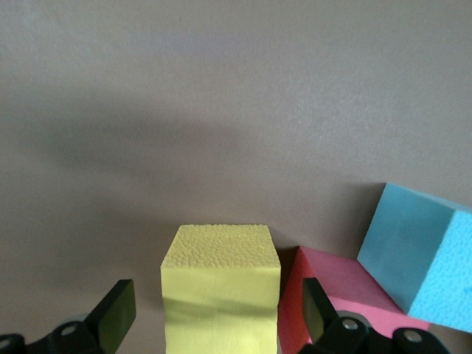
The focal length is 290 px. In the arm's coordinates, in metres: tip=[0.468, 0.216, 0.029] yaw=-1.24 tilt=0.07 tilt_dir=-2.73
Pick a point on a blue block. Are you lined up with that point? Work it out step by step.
Blue block: at (420, 251)
Where the gripper would land: (219, 282)
Gap right in the picture ≈ 0.104 m
Gap up in the picture ≈ 0.023 m
Picture right, in the arm's axes = (cos(yaw), sin(yaw)) = (cos(-1.24), sin(-1.24)) = (0.325, -0.946)
Picture up, in the arm's axes = (-sin(yaw), cos(yaw)) = (0.946, 0.325)
Move = gap right × picture right + gap up × picture up = 0.104 × (0.325, -0.946) + 0.023 × (0.946, 0.325) = (0.056, -0.091) m
Target = tip + move = (0.468, 0.216) + (0.056, -0.091) = (0.524, 0.125) m
Length of the move = √(0.056² + (-0.091)²) = 0.107 m
Lined up (within 0.02 m)? 0.107 ≥ 0.02, so no
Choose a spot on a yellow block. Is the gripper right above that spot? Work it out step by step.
Yellow block: at (220, 288)
Where the gripper would land: (219, 282)
Gap right in the picture ≈ 0.002 m
Gap up in the picture ≈ 0.015 m (measured parallel to the ground, though from here the point appears below the landing spot)
Picture right, in the arm's axes = (cos(yaw), sin(yaw)) = (cos(-1.24), sin(-1.24)) = (0.325, -0.946)
Picture up, in the arm's axes = (-sin(yaw), cos(yaw)) = (0.946, 0.325)
Move = gap right × picture right + gap up × picture up = 0.002 × (0.325, -0.946) + 0.015 × (0.946, 0.325) = (0.015, 0.003) m
Target = tip + move = (0.468, 0.216) + (0.015, 0.003) = (0.483, 0.219) m
Length of the move = √(0.015² + 0.003²) = 0.015 m
Lined up (within 0.02 m)? 0.015 < 0.02, so yes
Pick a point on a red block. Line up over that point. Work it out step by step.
Red block: at (332, 288)
Where the gripper would land: (219, 282)
Gap right in the picture ≈ 0.060 m
Gap up in the picture ≈ 0.004 m
Picture right, in the arm's axes = (cos(yaw), sin(yaw)) = (cos(-1.24), sin(-1.24)) = (0.325, -0.946)
Picture up, in the arm's axes = (-sin(yaw), cos(yaw)) = (0.946, 0.325)
Move = gap right × picture right + gap up × picture up = 0.060 × (0.325, -0.946) + 0.004 × (0.946, 0.325) = (0.023, -0.055) m
Target = tip + move = (0.468, 0.216) + (0.023, -0.055) = (0.491, 0.161) m
Length of the move = √(0.023² + (-0.055)²) = 0.060 m
Lined up to begin with (within 0.02 m)? 0.060 ≥ 0.02, so no
